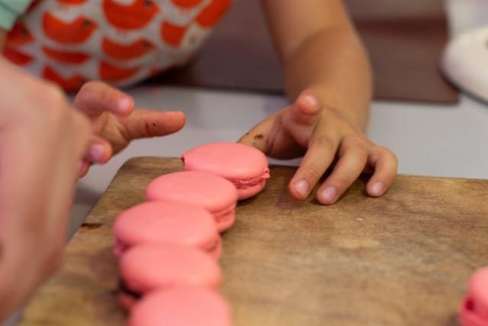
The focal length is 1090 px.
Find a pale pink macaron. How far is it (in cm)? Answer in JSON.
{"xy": [167, 227], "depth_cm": 46.2}
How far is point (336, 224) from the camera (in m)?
0.509
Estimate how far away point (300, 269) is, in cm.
47.4
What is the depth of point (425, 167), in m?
0.635
